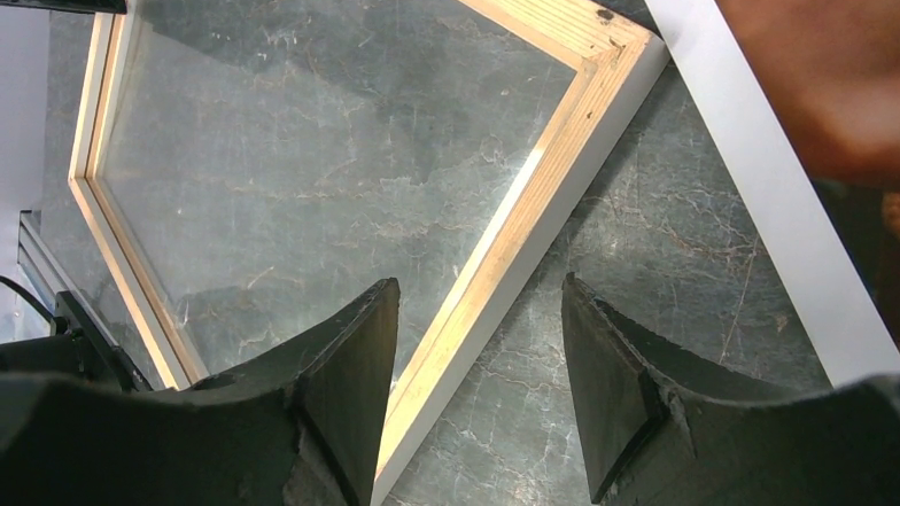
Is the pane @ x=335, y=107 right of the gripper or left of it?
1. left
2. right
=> 1. left
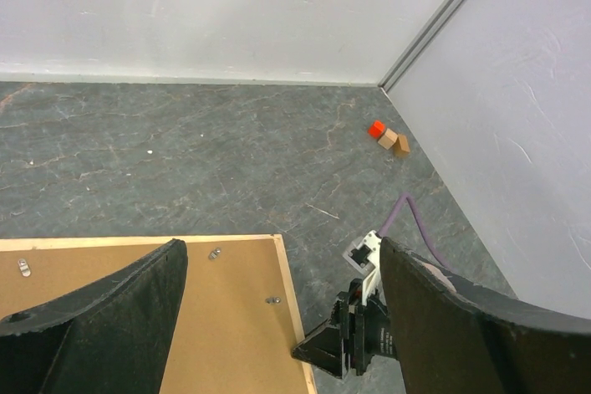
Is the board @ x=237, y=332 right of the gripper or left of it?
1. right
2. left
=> 2. left
